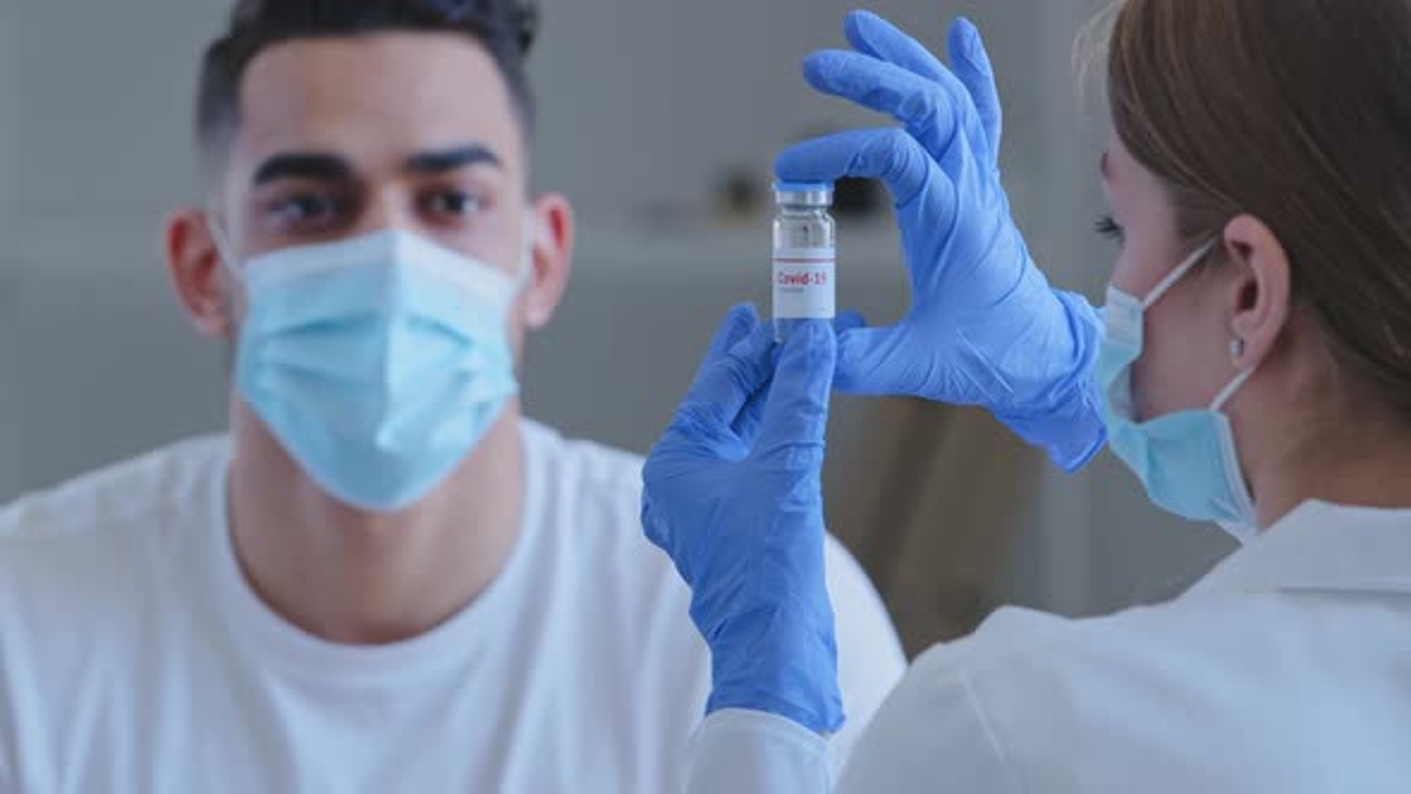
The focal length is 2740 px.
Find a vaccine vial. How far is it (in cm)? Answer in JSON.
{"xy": [804, 257], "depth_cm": 92.0}
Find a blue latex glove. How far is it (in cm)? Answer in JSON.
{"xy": [955, 247], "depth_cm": 97.3}
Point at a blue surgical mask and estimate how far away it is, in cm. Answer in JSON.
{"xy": [376, 362], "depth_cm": 123.1}
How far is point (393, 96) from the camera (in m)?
1.255
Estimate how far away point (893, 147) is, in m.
0.928
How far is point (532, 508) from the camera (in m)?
1.299
